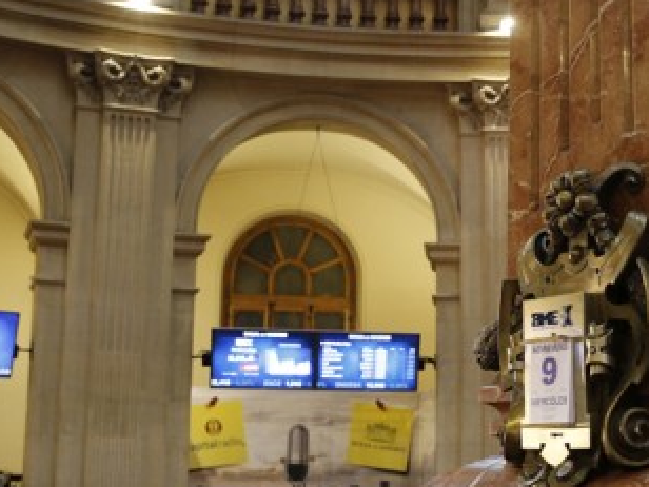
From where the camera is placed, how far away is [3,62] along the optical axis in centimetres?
1224

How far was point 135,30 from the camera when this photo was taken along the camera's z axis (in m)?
12.4

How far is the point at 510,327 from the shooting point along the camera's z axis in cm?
426

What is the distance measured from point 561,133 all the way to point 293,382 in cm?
890

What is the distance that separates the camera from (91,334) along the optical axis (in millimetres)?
11855

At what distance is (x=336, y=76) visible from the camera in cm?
1296

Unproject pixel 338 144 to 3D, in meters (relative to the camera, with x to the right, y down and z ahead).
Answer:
(0.18, -1.27, 15.89)

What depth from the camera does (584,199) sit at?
12.8 feet

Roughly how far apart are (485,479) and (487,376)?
26.9 feet

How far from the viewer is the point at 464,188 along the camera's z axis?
42.1ft

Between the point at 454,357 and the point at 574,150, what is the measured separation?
8.32 metres

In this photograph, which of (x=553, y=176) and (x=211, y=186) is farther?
(x=211, y=186)

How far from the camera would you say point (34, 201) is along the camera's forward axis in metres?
15.6

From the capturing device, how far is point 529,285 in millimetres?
4095

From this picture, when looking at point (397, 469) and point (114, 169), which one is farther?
point (397, 469)

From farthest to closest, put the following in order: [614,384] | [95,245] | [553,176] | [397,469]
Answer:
[397,469], [95,245], [553,176], [614,384]

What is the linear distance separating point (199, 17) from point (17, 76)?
1.85 m

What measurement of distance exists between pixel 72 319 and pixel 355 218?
6.56 meters

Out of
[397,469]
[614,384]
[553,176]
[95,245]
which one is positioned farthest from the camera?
[397,469]

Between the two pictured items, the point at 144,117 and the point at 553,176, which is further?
the point at 144,117

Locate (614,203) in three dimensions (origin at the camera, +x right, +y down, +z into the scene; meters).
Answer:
(0.95, -0.13, 4.03)

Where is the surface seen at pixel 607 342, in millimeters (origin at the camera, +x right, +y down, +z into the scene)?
(862, 301, 3710)

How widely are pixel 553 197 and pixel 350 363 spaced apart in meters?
9.25
